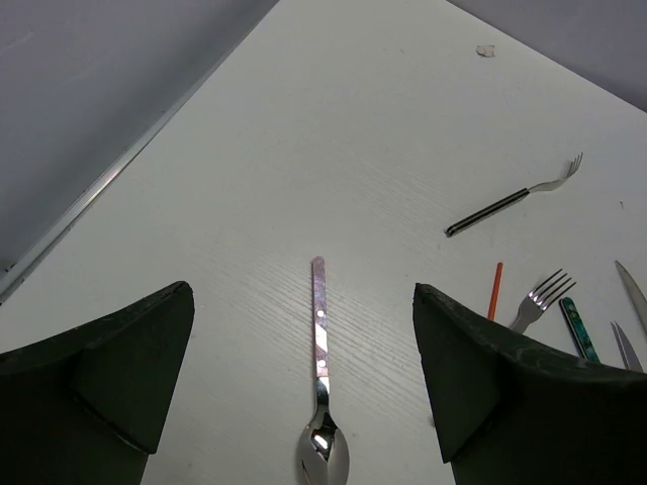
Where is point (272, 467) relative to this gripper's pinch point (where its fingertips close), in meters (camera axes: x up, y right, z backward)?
(-0.170, -0.031, -0.184)

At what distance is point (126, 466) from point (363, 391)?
0.292 meters

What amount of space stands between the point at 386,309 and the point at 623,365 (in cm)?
26.2

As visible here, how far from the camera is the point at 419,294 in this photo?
14.2cm

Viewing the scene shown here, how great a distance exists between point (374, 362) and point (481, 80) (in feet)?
1.287

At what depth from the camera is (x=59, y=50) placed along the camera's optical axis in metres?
0.318

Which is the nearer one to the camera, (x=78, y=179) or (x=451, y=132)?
(x=78, y=179)

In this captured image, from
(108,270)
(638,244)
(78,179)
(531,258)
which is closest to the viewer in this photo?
(108,270)

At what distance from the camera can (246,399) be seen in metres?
0.348

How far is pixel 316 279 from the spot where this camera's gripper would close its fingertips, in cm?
24.3

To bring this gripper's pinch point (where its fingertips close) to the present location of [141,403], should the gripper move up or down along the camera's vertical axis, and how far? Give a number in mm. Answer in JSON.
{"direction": "down", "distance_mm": 26}

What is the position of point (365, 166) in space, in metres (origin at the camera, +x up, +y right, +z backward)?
(0.090, 0.056, -0.446)

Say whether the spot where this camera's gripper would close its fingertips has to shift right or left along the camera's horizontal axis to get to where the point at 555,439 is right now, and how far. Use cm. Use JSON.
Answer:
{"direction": "right", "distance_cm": 4.3}

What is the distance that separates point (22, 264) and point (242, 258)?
0.669 feet

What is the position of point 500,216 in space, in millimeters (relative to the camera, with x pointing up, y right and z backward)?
(34, 211, -450)

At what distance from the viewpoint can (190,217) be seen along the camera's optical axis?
1.299ft

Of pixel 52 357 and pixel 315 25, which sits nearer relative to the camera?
pixel 52 357

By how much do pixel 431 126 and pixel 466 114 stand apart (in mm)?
55

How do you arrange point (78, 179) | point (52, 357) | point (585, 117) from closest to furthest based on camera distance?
point (52, 357) → point (78, 179) → point (585, 117)

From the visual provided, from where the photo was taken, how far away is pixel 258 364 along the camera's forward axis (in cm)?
35.9

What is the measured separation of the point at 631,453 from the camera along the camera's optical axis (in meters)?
0.050

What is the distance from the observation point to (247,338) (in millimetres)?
365

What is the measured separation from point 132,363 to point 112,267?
30.4 cm

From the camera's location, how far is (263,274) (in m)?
0.388

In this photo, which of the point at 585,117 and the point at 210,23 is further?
the point at 585,117

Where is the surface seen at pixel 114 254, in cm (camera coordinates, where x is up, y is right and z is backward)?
(-0.7, -19.0, -37.3)

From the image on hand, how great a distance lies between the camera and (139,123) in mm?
432
